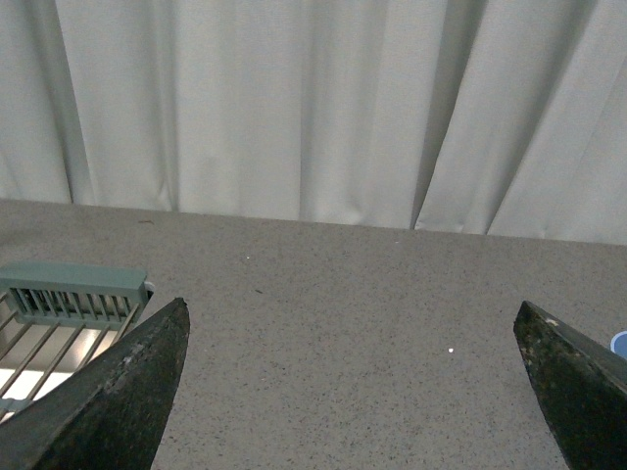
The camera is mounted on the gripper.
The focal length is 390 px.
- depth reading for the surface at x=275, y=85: 541 mm
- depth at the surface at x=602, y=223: 645 mm
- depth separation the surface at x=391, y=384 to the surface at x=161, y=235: 198 mm
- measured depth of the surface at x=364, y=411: 376 mm
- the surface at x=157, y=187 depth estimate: 664 mm
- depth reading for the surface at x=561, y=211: 636 mm
